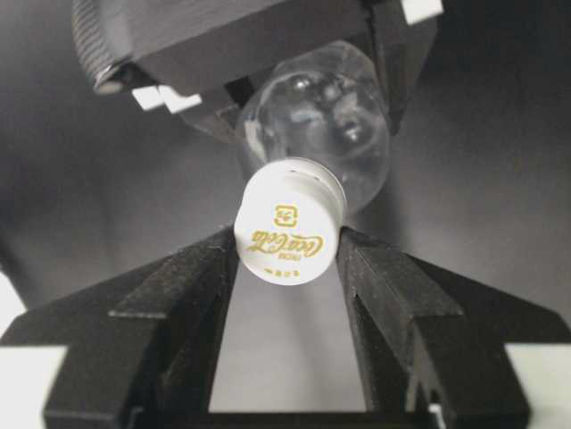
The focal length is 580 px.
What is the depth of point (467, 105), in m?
0.316
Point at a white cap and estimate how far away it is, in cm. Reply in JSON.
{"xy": [288, 223], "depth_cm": 15.5}
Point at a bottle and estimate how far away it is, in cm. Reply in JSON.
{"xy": [312, 131], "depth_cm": 20.7}
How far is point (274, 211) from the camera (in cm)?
15.4
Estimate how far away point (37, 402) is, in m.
0.079
